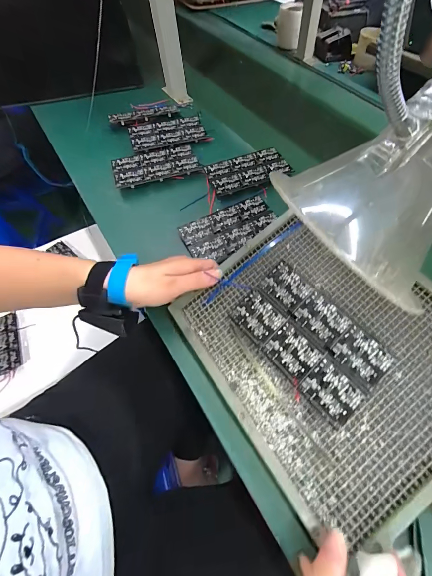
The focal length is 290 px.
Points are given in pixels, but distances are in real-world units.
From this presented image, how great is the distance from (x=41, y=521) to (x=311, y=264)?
33.0 centimetres

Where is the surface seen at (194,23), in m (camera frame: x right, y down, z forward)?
(-0.074, -0.972, 0.942)

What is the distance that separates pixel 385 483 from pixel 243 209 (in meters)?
0.39

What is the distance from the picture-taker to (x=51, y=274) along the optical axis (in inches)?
14.82

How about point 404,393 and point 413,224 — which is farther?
point 404,393

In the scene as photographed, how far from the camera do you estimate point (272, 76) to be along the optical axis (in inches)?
28.00

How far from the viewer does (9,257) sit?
38.5 centimetres

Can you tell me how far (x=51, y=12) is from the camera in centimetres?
54.4

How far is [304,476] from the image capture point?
0.30 meters

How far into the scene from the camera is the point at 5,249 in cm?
39.0

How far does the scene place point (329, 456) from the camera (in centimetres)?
29.3

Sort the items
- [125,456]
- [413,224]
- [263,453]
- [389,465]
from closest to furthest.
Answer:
[413,224]
[389,465]
[263,453]
[125,456]

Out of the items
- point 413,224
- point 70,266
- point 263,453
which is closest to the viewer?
point 413,224

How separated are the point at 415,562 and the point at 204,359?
254 mm

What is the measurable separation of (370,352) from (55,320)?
0.79 m

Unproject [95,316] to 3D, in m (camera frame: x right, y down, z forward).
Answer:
(-0.144, 0.027, 0.401)

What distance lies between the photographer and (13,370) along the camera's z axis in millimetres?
762

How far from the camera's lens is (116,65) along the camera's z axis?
30.60 inches

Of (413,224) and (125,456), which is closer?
(413,224)

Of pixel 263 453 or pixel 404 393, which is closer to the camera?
pixel 404 393

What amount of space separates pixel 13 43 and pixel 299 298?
829mm

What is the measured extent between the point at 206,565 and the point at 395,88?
53.6 cm

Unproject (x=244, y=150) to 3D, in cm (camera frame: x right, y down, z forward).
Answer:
(6.3, -28.8, 55.4)
